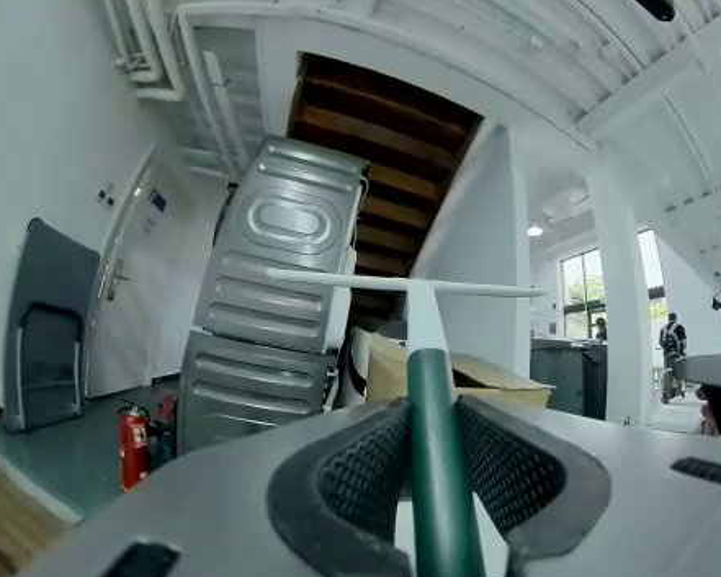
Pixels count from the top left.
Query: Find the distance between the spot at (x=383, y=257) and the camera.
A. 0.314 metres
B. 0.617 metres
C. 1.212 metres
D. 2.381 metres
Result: D
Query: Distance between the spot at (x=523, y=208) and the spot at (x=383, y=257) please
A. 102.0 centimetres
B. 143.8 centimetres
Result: B
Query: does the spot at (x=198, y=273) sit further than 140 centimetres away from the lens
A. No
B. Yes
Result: B
